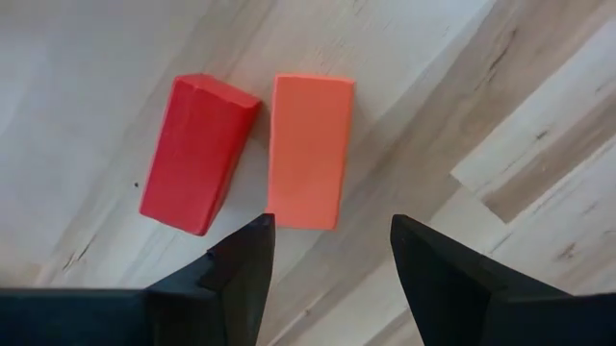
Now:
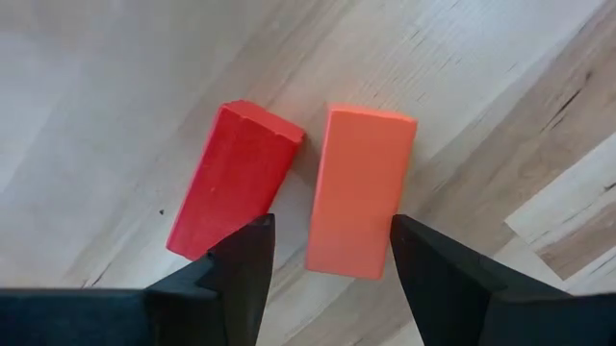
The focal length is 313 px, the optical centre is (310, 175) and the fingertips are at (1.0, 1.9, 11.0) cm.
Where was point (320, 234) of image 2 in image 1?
[278, 193]
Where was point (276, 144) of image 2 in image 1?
[231, 111]
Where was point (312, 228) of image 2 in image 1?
[270, 188]
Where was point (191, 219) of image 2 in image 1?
[158, 185]
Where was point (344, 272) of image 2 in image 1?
[303, 226]
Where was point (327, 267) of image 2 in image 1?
[287, 222]
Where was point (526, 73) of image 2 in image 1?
[460, 33]
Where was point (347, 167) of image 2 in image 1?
[294, 128]
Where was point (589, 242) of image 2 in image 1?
[526, 188]
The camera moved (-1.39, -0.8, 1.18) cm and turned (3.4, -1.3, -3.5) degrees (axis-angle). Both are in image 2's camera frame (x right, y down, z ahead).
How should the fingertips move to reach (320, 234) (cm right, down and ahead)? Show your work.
In image 1: (278, 193)
Lens distortion: small
With the camera's turn undone = (278, 193) rotated by (-3.4, 1.3, 3.5) degrees = (283, 210)
Disparity in x = 283 - 320 = -37 px
Pixels from centre = 283 - 310 = -27 px
Depth = (focal length * move right - pixels from centre * move ahead) / disparity = (313 * (-1.39) - (-27) * 1.18) / (-37) = (-435.07 - (-31.86)) / (-37) = -403.21 / (-37) = 10.9 cm
Right of the camera = (x - centre x) * depth / focal length = (320 - 310) * 10.9 / 313 = 0.3 cm
Down from the camera = (y - centre y) * depth / focal length = (234 - 175) * 10.9 / 313 = 2.1 cm
From the fingertips = (right, down, depth) - fingertips = (0.3, 2.1, 10.9) - (1.0, 1.9, 11.0) = (-0.7, 0.2, -0.1) cm
Would the fingertips close on that exact spot? yes
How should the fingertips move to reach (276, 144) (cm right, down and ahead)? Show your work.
In image 1: (231, 111)
Lens distortion: small
With the camera's turn undone = (231, 111) rotated by (-3.4, 1.3, 3.5) degrees = (243, 126)
Disparity in x = 243 - 276 = -33 px
Pixels from centre = 243 - 310 = -67 px
Depth = (focal length * move right - pixels from centre * move ahead) / disparity = (313 * (-1.39) - (-67) * 1.18) / (-33) = (-435.07 - (-79.06)) / (-33) = -356.01 / (-33) = 10.8 cm
Right of the camera = (x - centre x) * depth / focal length = (276 - 310) * 10.8 / 313 = -1.2 cm
Down from the camera = (y - centre y) * depth / focal length = (144 - 175) * 10.8 / 313 = -1.1 cm
From the fingertips = (right, down, depth) - fingertips = (-1.2, -1.1, 10.8) - (1.0, 1.9, 11.0) = (-2.2, -3.0, -0.2) cm
Would the fingertips close on that exact spot? no
